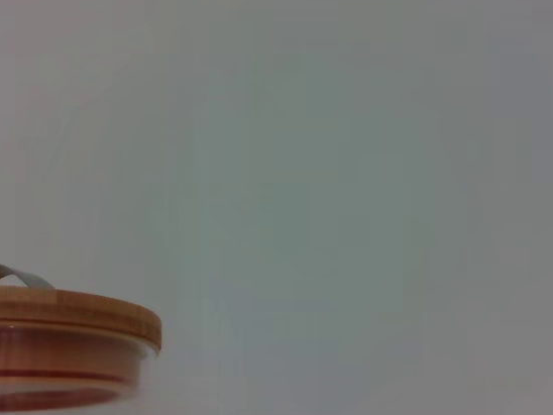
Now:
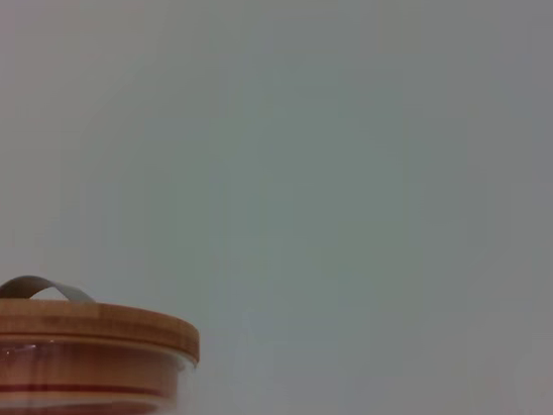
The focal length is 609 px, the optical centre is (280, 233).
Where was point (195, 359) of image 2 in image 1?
[157, 347]
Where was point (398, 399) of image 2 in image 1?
[358, 386]
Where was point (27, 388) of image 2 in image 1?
out of view
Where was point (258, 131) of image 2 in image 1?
[224, 125]
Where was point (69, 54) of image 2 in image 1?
[34, 45]
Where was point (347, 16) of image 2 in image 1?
[312, 13]
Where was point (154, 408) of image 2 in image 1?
[116, 395]
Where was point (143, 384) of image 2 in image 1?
[104, 370]
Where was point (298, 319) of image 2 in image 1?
[262, 309]
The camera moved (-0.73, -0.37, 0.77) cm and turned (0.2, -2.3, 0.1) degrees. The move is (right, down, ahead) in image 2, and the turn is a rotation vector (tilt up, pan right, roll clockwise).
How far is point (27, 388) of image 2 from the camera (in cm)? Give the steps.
Same point in image 1: out of view, so can't triangulate
Depth by eye ≈ 23.7 cm
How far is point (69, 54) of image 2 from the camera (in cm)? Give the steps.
Same point in image 1: (34, 45)
Lens distortion: small
Corrected for the turn = (34, 45) rotated by (-0.2, 2.3, -0.1) degrees = (62, 51)
Disparity in x = 62 - 69 = -7 px, too small to triangulate
Depth by eye ≈ 47.9 cm
